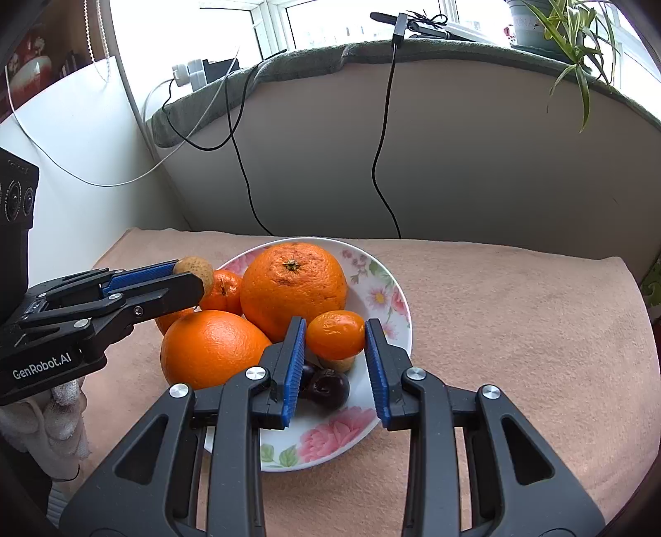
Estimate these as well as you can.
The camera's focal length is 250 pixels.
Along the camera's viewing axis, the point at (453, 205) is 332 mm out.
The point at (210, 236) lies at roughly 313 mm from the camera.
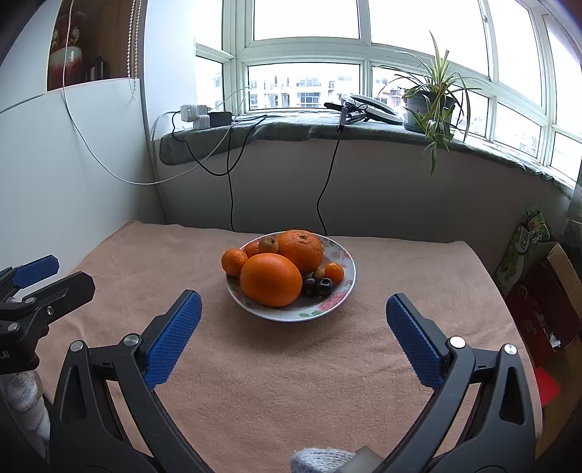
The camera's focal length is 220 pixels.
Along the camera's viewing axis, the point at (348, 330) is 246 mm out.
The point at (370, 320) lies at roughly 256 mm from the camera.
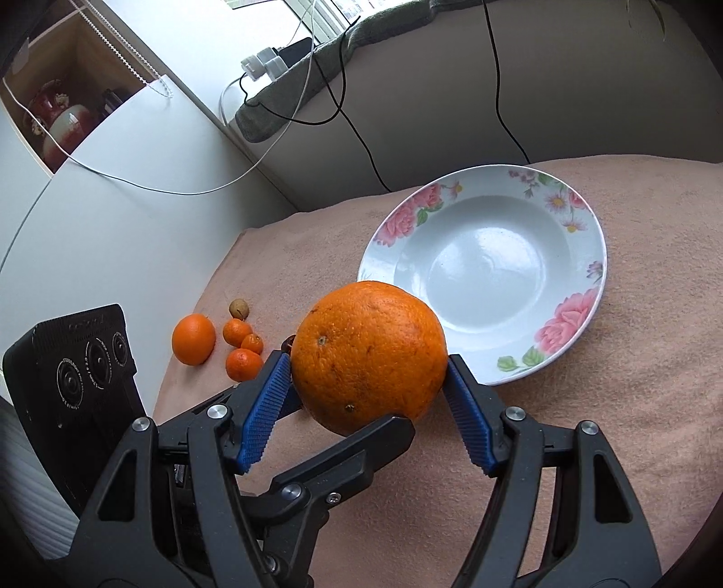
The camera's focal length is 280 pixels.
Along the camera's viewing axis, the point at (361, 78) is 312 mm out.
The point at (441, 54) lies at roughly 250 mm from the camera.
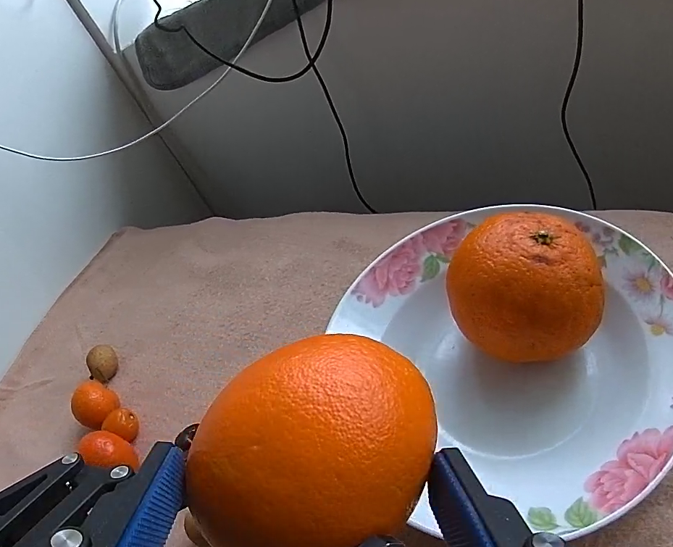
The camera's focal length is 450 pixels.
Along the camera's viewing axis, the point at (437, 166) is 433 mm out.
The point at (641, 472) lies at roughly 121 mm from the camera.
